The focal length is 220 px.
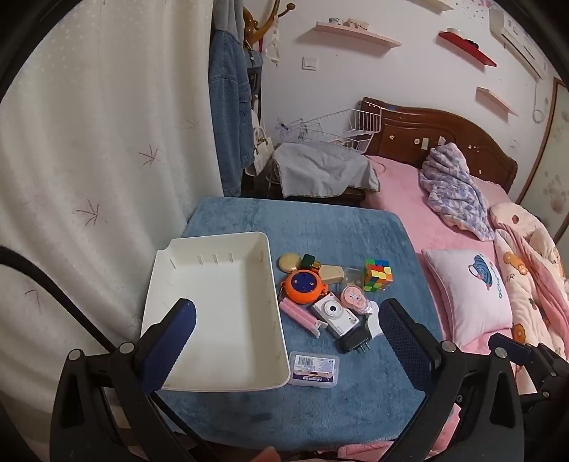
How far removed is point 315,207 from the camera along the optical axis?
66.7cm

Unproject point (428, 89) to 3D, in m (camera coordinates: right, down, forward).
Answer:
(0.944, -0.986, 0.959)

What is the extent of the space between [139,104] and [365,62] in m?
1.266

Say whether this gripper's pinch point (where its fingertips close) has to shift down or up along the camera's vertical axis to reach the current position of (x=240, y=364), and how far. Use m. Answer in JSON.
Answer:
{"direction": "down", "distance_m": 0.191}

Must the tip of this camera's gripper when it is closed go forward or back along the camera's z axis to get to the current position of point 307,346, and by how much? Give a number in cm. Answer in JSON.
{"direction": "forward", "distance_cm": 24.5}

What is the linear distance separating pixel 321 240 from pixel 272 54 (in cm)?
101.6

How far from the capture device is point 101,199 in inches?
10.10

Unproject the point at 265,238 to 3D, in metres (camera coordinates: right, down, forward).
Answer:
(-0.043, 0.001, 0.453)

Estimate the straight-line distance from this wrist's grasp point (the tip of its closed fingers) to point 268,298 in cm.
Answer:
32.2

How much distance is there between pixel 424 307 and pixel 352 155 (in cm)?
85.6

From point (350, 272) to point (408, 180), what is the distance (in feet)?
3.031

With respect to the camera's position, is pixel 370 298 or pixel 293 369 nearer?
pixel 293 369

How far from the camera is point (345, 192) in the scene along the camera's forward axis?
1.074m

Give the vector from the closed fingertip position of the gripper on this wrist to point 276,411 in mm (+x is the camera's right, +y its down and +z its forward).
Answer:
(-17, 258, 152)

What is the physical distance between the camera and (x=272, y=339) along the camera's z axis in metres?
0.377

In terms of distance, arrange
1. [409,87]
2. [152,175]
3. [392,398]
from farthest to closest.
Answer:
[409,87], [152,175], [392,398]

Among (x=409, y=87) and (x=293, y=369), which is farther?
(x=409, y=87)

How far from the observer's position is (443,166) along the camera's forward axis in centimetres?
100.2

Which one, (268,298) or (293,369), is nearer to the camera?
(293,369)

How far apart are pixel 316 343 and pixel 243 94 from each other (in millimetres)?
854

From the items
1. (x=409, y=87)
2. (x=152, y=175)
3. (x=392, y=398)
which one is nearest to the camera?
(x=392, y=398)

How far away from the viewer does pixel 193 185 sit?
66.0 cm

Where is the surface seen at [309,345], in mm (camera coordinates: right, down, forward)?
(45, 203, 376)

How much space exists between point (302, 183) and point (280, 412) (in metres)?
0.928

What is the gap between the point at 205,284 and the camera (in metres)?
0.452

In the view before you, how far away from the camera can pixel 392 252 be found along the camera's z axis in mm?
554

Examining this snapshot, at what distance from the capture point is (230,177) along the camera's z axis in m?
0.823
